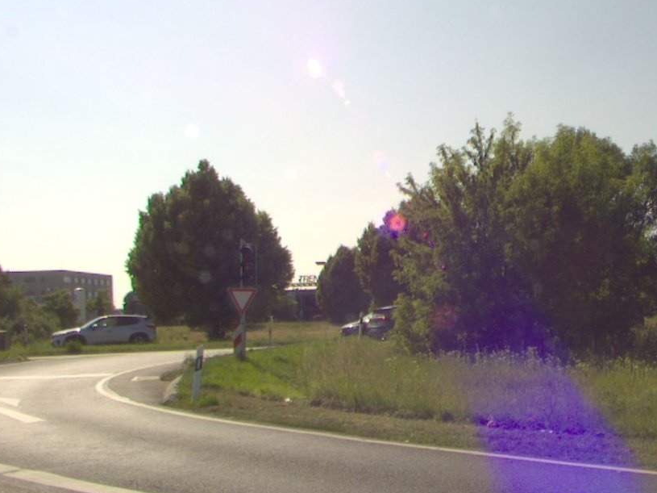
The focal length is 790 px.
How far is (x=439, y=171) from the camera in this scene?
75.2ft

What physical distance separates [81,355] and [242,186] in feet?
82.1

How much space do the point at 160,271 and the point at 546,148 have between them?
30411mm

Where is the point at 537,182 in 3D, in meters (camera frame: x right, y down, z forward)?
(5.84, -1.74, 21.76)

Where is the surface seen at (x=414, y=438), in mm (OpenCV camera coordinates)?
(1078, 2317, 9792)

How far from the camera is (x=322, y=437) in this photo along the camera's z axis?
10117 millimetres

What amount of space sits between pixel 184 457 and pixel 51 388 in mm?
9611

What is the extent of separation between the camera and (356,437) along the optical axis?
10110 mm

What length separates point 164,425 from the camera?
1161 cm

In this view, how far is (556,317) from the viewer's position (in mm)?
21579

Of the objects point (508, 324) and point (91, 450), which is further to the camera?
point (508, 324)

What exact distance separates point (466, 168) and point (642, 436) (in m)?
18.4

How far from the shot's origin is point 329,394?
14.0 meters

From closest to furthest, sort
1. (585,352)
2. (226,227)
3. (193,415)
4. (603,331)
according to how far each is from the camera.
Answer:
(193,415)
(585,352)
(603,331)
(226,227)

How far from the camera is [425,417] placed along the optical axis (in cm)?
1211

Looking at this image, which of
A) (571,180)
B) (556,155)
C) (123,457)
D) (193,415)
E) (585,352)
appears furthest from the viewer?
(571,180)

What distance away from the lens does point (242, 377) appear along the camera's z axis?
1825cm

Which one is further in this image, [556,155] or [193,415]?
[556,155]

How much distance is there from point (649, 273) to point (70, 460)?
2284 cm

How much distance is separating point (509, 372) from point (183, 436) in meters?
7.86

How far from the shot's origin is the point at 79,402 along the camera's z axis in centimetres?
1517

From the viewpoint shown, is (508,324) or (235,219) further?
(235,219)

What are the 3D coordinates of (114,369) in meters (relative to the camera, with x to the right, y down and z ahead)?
(-5.47, 3.11, 21.75)
